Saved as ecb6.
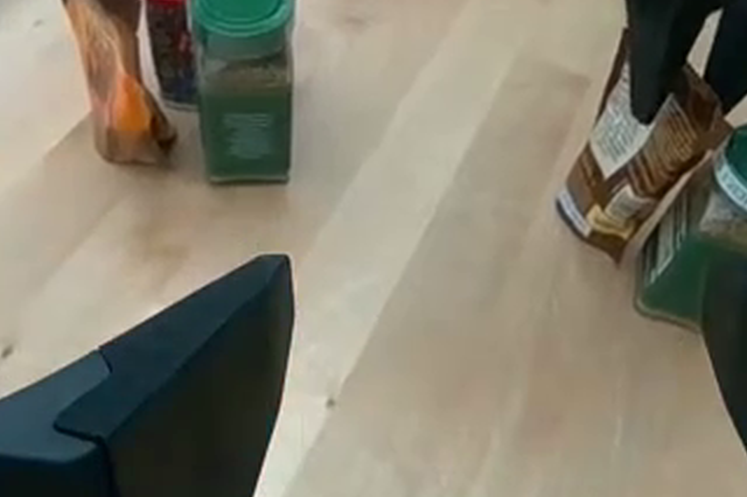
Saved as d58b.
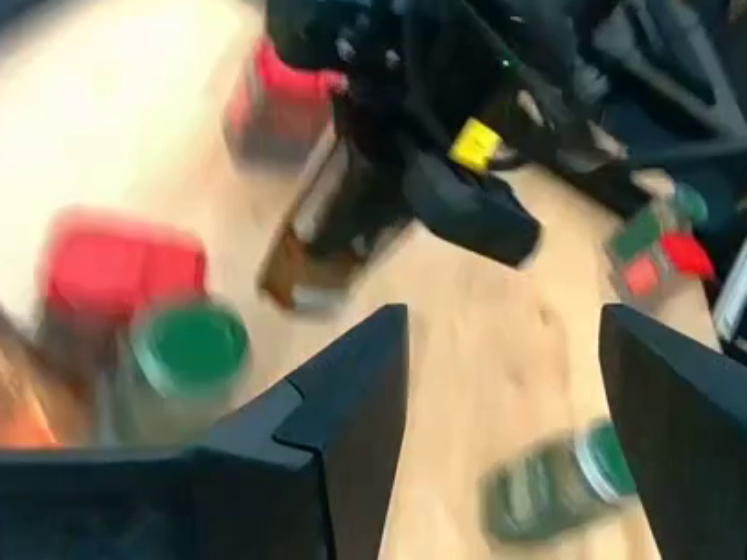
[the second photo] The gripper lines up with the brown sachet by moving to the left.
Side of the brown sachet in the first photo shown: right.
